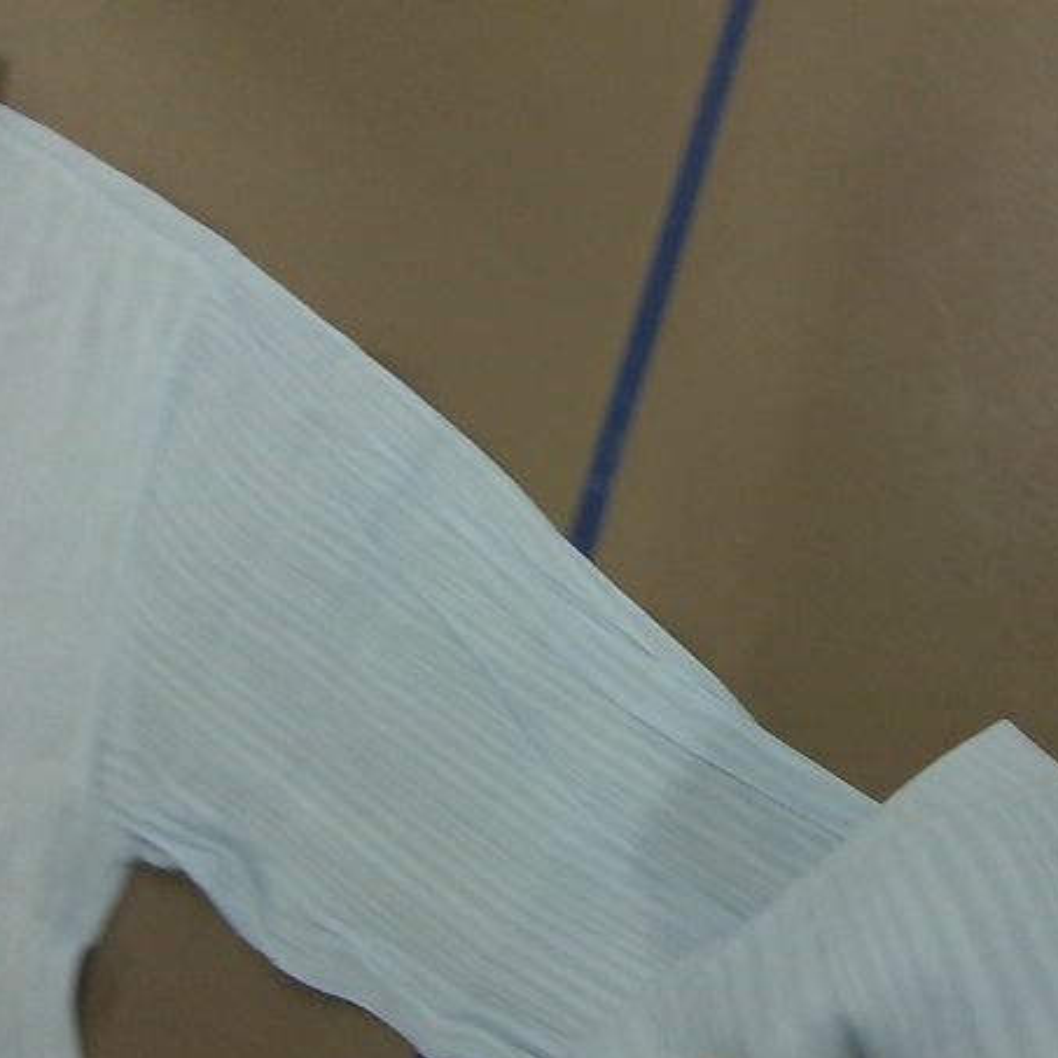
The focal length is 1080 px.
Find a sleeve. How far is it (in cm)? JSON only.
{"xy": [430, 760], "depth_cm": 34.0}
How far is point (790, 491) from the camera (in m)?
0.337
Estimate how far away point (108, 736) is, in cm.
36.3
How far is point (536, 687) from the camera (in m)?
0.338
